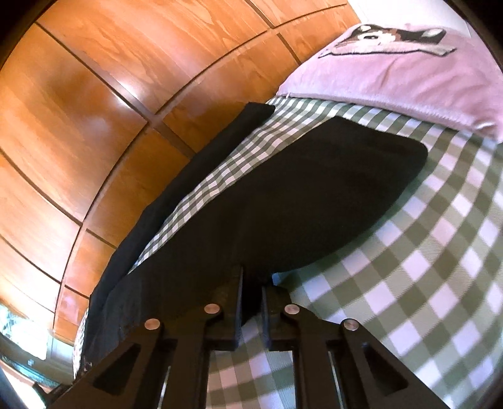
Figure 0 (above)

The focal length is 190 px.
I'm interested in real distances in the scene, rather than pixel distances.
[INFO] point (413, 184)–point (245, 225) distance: 13.7 cm
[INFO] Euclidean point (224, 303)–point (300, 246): 5.9 cm
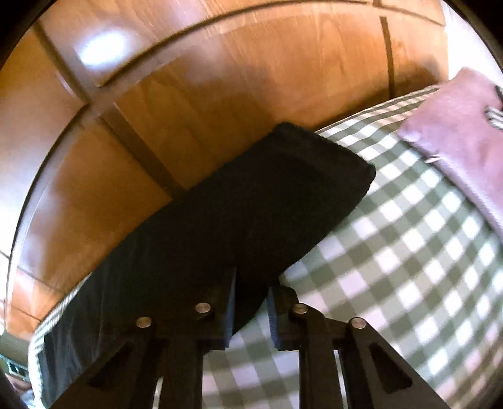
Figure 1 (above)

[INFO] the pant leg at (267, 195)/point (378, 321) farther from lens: the pant leg at (267, 195)
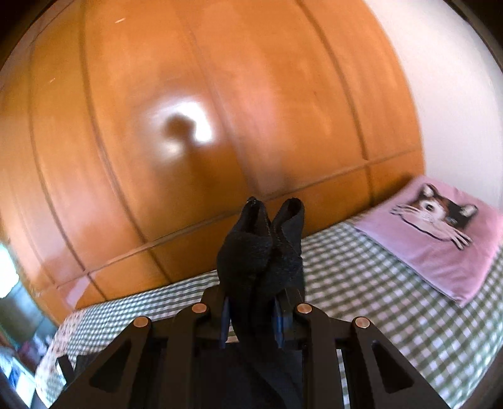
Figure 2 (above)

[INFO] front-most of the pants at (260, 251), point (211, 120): the pants at (260, 251)
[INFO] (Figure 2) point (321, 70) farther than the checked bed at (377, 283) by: 10.3 cm
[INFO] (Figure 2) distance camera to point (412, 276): 27.2 cm
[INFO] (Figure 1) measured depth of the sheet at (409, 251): 9.6 cm
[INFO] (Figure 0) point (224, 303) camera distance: 8.3 cm
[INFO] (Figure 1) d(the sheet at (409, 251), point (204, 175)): 22.9 cm
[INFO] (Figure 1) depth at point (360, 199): 12.6 cm
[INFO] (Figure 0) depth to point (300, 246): 11.8 cm
